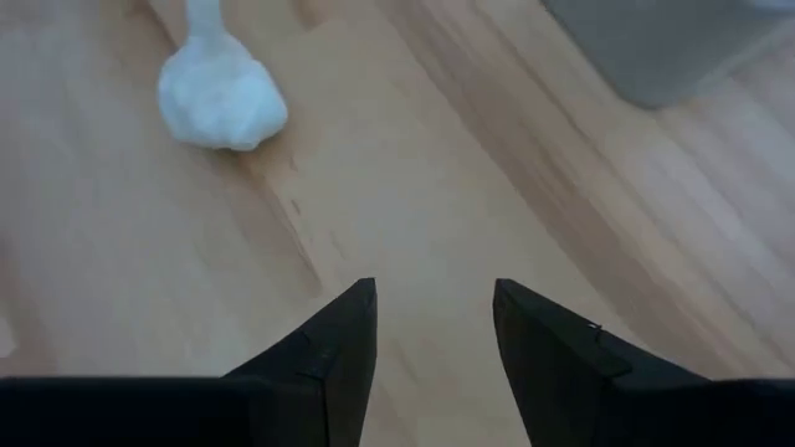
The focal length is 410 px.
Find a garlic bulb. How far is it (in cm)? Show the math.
Position in the image: (221, 101)
Edge pixels: (161, 115), (250, 54)
Apparent span = √((250 − 161)² + (115 − 54)²) = 108 px
Real span ≈ 5.1 cm
Depth = focal length × real span / apparent span = 410 × 5.1 / 108 = 19.4 cm
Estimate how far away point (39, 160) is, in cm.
22.1
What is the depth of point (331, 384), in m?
0.06
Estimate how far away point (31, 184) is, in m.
0.22
